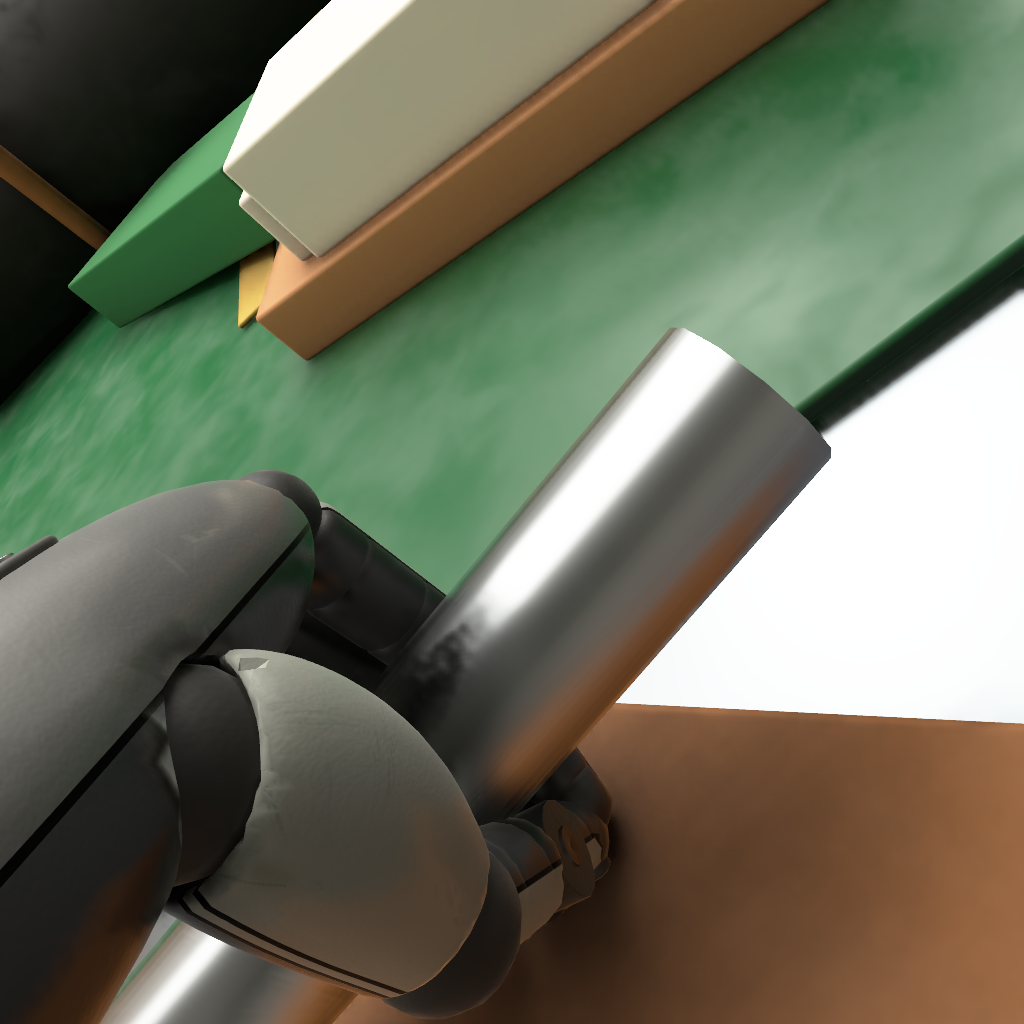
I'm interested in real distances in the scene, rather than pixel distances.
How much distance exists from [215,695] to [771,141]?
0.242 metres

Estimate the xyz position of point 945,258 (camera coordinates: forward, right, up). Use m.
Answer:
(0.193, 0.095, 0.055)

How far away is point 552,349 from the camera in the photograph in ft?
0.895

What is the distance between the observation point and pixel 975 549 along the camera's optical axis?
0.531 ft

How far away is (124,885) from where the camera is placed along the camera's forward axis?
60 mm

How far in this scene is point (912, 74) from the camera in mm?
233

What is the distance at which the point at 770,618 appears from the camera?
181 mm

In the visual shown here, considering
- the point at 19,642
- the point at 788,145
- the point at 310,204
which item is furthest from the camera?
the point at 310,204

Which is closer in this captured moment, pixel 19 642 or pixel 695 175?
pixel 19 642

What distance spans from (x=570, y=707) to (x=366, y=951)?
0.042 meters

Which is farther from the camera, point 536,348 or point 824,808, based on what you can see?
point 536,348

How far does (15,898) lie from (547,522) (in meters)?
0.074

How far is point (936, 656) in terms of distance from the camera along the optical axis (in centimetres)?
15.6

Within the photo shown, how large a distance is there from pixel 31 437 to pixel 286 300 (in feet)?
1.290

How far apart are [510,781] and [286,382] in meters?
0.312

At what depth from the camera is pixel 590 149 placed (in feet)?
1.032

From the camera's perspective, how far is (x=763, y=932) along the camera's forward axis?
0.125 meters

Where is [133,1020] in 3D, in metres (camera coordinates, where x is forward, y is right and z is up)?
(0.125, -0.054, -0.072)

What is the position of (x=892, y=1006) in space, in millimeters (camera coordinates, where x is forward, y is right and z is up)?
(110, 48, -62)

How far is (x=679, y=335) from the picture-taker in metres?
0.114

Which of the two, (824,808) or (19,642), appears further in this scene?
(824,808)

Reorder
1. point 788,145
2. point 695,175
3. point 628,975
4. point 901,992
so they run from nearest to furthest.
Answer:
point 901,992, point 628,975, point 788,145, point 695,175

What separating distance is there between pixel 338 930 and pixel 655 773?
81 millimetres
